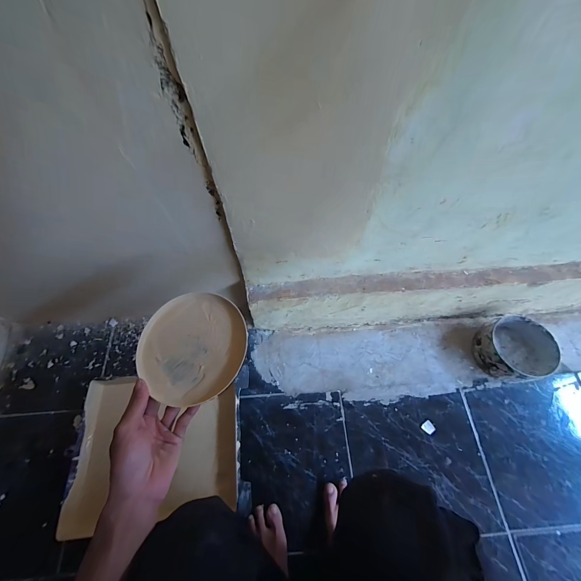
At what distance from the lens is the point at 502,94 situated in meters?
0.287

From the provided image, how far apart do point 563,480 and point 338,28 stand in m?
0.901

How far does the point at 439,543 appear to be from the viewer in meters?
0.246

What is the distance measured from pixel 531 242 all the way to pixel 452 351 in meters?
0.314

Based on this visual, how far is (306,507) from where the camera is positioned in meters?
0.575

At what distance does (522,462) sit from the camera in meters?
0.603

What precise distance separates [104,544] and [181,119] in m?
0.437

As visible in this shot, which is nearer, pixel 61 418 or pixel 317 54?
pixel 317 54

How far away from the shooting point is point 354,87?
0.269 meters

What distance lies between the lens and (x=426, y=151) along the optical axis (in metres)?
0.343

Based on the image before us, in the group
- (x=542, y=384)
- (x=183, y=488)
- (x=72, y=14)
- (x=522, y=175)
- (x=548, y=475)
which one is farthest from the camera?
(x=542, y=384)

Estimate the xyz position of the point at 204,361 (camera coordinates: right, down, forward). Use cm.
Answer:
(-11.4, 9.4, 36.3)

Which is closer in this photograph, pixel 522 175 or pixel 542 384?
pixel 522 175

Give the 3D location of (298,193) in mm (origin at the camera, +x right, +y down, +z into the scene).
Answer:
(11, -136, 381)

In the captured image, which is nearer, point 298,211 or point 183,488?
point 298,211

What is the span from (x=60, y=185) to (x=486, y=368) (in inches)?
53.18

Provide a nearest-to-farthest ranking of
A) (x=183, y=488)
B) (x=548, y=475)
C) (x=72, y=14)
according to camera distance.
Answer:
(x=72, y=14)
(x=183, y=488)
(x=548, y=475)

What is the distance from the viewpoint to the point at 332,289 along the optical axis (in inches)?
23.95

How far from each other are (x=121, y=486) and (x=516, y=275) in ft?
2.601

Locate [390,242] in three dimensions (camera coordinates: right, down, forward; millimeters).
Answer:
(189, -91, 515)

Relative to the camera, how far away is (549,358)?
0.646 m

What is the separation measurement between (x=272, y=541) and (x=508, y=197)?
2.428ft

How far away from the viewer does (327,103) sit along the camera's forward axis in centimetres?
27.7
